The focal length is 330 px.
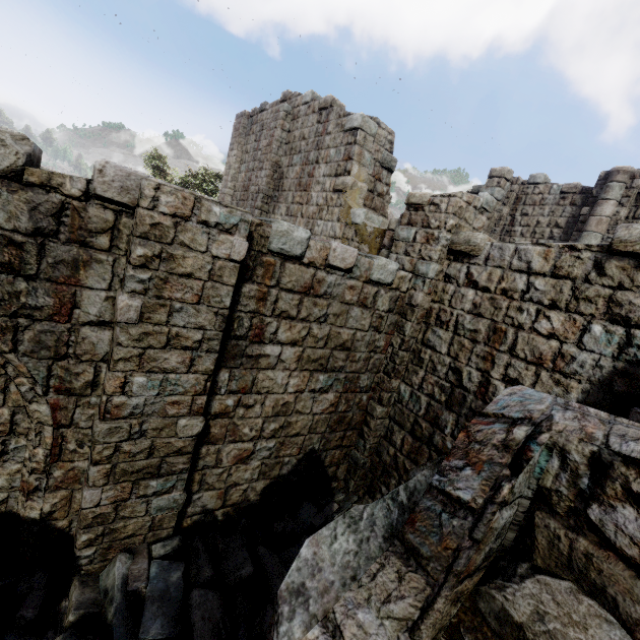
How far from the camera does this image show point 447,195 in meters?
6.67

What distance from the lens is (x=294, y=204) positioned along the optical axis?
12.3 meters

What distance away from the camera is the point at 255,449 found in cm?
607

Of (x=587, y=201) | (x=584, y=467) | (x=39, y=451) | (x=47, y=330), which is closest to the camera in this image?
(x=584, y=467)

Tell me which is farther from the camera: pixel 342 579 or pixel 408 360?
pixel 408 360

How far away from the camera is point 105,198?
3.67m

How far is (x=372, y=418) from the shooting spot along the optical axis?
7474 millimetres

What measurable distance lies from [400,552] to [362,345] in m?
5.54

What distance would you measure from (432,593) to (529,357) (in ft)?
17.3

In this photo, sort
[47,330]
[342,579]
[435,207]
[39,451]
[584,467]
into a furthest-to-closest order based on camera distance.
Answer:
[435,207]
[39,451]
[47,330]
[342,579]
[584,467]

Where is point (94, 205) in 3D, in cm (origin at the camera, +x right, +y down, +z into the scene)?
(-253, -129, 366)

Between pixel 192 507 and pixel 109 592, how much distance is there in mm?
1540

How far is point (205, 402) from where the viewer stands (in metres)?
4.82

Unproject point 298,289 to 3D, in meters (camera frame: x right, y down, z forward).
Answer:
(-0.37, -0.53, 5.50)

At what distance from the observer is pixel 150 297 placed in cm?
395

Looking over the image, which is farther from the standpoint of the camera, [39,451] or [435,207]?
[435,207]

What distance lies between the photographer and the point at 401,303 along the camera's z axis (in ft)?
23.3

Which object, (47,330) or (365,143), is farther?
(365,143)

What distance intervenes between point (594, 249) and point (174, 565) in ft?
25.5

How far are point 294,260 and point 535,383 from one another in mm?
4401

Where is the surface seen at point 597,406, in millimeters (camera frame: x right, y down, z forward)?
(3958, 1235, 4637)

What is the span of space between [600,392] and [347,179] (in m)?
8.03

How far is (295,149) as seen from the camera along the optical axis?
42.0 feet
